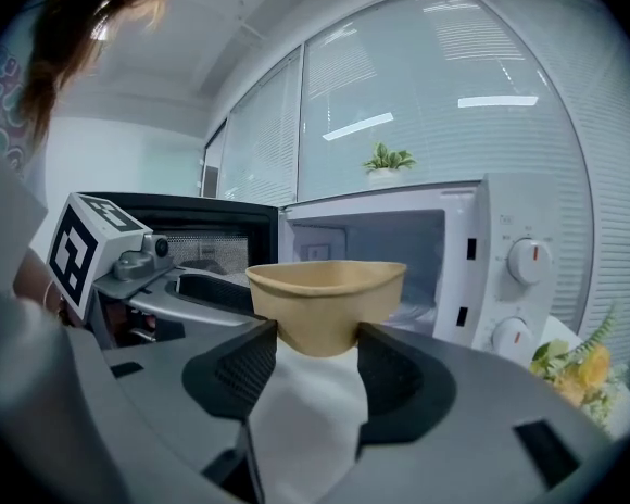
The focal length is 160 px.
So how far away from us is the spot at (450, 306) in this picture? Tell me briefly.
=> The distance from the camera to the spot at (450, 306) is 15.7 cm.
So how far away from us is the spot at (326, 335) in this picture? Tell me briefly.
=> The distance from the camera to the spot at (326, 335) is 9.4 cm.
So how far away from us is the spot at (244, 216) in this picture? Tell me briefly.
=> The distance from the camera to the spot at (244, 216) is 27.9 cm.
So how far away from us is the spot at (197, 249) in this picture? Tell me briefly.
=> The distance from the camera to the spot at (197, 249) is 23.3 cm.
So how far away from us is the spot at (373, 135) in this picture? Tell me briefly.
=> The distance from the camera to the spot at (373, 135) is 48.5 cm.
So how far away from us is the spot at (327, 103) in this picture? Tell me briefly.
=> The distance from the camera to the spot at (327, 103) is 58.6 cm.
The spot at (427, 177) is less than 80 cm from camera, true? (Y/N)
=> Y
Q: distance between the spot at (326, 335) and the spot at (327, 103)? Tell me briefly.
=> Straight-line distance, the spot at (326, 335) to the spot at (327, 103): 88.1 cm.
